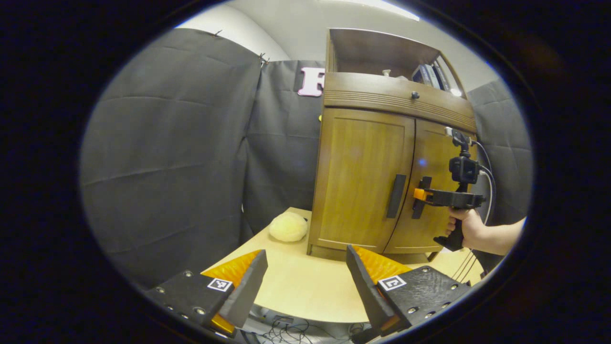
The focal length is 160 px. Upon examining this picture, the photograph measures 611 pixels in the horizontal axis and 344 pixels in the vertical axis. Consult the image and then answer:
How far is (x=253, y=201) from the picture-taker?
1.046 m

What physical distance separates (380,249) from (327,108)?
1.635 ft

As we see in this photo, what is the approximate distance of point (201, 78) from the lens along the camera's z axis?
1.773ft

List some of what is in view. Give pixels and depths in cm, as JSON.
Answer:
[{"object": "worktop", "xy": [301, 282], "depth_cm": 33.9}, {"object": "shoe cabinet", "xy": [382, 95], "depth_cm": 30.6}]

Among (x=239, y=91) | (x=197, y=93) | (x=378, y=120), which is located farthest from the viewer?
(x=239, y=91)

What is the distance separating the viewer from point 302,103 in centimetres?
86.5

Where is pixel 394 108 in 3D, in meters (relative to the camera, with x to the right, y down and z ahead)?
(0.223, -0.186, 0.299)

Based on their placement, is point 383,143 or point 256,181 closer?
point 383,143

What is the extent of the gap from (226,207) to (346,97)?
0.911 m

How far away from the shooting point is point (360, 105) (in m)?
0.322

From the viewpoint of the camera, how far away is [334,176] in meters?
0.384

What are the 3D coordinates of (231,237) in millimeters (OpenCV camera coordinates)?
(-503, 492, 884)

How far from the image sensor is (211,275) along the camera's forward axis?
0.245ft

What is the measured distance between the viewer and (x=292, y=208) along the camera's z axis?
38.10 inches

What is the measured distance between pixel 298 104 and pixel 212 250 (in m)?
1.200

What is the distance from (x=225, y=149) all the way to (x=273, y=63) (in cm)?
89.3

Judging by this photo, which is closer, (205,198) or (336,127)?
(336,127)

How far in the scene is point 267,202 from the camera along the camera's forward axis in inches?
40.42
